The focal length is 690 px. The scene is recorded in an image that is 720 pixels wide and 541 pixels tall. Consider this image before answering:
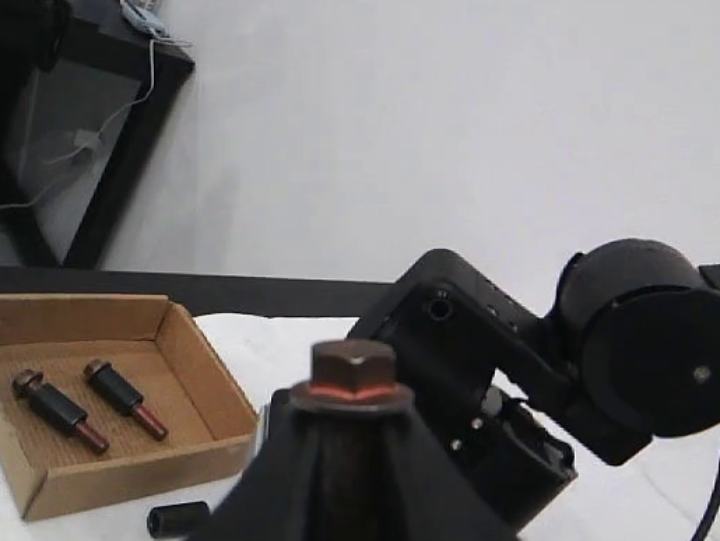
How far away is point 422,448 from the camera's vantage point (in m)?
0.099

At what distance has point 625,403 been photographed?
253 mm

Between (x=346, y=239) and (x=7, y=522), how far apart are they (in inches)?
28.11

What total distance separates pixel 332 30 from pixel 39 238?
3.325ft

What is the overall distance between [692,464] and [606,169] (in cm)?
33.9

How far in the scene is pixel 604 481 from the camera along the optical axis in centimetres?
75.8

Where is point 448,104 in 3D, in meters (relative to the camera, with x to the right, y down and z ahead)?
(0.114, -0.216, 0.898)

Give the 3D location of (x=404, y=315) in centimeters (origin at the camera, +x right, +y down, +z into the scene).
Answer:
(1.6, 1.6, 25.1)

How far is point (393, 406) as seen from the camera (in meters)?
0.107

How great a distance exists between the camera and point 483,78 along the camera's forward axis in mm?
857

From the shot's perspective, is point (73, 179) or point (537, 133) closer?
point (537, 133)

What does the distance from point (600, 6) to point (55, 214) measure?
4.417ft

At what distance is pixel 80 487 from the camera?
38.3cm

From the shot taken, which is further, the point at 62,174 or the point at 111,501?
the point at 62,174

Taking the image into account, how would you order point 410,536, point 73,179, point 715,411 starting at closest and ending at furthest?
1. point 410,536
2. point 715,411
3. point 73,179

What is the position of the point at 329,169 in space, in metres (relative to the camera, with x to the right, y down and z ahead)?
(-0.048, -0.156, 1.064)

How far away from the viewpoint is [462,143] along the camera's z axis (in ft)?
2.893

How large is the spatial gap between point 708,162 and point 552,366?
0.514 m

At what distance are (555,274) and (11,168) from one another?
1.565m

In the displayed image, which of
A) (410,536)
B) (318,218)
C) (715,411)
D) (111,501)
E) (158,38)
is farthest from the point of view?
(158,38)

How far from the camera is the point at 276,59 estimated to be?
1149mm

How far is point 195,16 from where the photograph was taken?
131.0 centimetres

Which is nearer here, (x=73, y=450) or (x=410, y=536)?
(x=410, y=536)
